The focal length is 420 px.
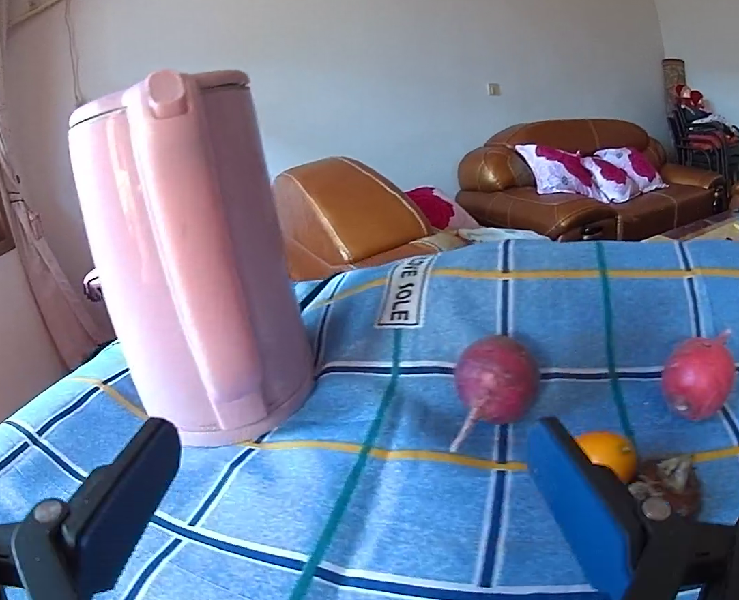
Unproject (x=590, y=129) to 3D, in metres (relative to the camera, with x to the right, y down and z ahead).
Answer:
(1.641, -1.254, 2.587)

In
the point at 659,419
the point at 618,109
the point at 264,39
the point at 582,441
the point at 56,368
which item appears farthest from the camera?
the point at 618,109

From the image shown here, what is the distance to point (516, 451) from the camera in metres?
0.215

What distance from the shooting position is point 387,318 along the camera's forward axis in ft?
1.020

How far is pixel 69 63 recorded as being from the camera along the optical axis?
155.5cm

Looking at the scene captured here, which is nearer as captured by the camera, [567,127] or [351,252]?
[351,252]

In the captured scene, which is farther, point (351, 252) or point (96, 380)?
point (351, 252)

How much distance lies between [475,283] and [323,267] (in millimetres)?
1027

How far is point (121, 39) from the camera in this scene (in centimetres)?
163.5

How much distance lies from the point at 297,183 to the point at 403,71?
4.805 feet

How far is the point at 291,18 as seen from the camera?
1946 millimetres

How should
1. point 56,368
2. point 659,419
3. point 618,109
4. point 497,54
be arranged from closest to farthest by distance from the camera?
point 659,419 < point 56,368 < point 497,54 < point 618,109

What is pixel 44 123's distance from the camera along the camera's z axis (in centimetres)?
160.5

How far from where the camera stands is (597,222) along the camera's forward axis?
1868mm

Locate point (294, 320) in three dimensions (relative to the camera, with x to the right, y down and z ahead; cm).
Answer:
(-5.3, 1.4, 29.0)

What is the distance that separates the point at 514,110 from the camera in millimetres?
2596

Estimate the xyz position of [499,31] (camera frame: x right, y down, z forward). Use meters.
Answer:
(0.933, -1.874, 2.387)

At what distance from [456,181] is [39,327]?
2555mm

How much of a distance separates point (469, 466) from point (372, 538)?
0.065 metres

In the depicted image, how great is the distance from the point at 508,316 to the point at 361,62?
2350 millimetres

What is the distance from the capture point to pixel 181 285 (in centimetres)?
15.9

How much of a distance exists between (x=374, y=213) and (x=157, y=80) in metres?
1.062

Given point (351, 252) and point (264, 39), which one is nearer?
point (351, 252)
